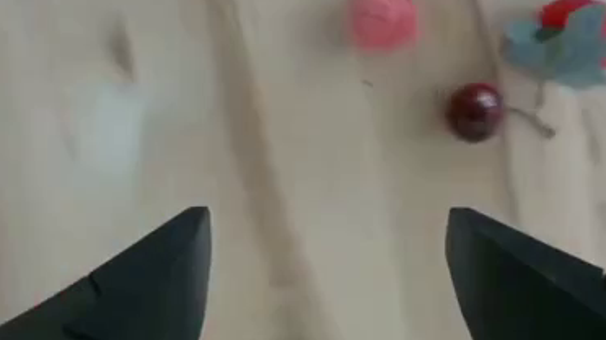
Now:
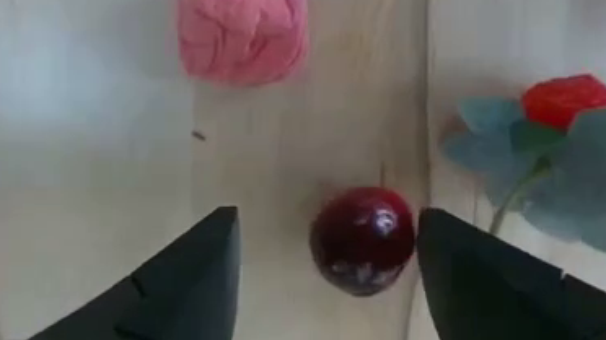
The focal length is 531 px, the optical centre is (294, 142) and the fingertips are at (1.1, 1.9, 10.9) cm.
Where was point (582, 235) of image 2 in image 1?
[590, 81]
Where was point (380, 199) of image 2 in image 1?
[481, 89]
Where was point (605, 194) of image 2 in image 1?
[594, 54]
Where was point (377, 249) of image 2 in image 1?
[485, 111]
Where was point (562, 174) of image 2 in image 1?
[569, 52]
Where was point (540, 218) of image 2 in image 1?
[564, 79]
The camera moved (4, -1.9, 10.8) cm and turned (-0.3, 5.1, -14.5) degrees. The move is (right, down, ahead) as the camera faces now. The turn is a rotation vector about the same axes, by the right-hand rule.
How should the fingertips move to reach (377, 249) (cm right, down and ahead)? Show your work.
Match in image 1: (485, 111)
Lens distortion: small
Corrected for the turn = (485, 111) rotated by (0.3, -5.1, 14.5) degrees = (436, 151)
Disparity in y = 151 - 249 = -98 px
Pixels from centre = 151 - 142 = 9 px
Depth = (focal length · move down - pixels from centre · move ahead) / disparity = (531 · (-1.9) - 9 · 10.8) / (-98) = (-1008.9 - 97.2) / (-98) = -1106.1 / (-98) = 11.3 cm
Right of the camera = (x - centre x) · depth / focal length = (377 - 294) · 11.3 / 531 = 1.8 cm
Down from the camera = (y - centre y) · depth / focal length = (249 - 142) · 11.3 / 531 = 2.3 cm
Offset = (right, down, depth) - fingertips = (1.8, 2.3, 11.3) - (1.1, 1.9, 10.9) = (0.7, 0.4, 0.4) cm
Between the fingers? yes
